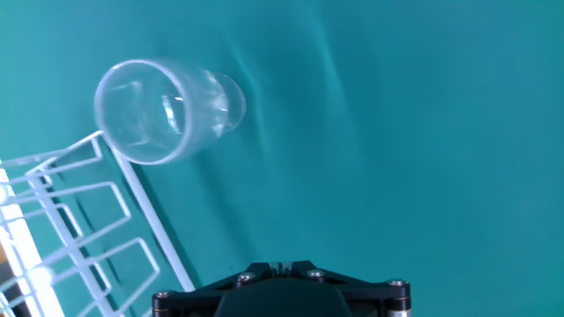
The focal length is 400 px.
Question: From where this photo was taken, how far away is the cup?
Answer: Looking through the camera, the cup is about 44.1 cm away.

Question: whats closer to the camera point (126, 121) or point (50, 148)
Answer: In the depth comparison of point (126, 121) and point (50, 148), the closer one is point (126, 121).

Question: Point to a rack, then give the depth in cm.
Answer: (148, 211), 46.9 cm

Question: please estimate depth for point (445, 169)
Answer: From where the picture was taken, point (445, 169) is about 38.2 cm away.

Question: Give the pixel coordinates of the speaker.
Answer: I can't find the speaker in this picture.

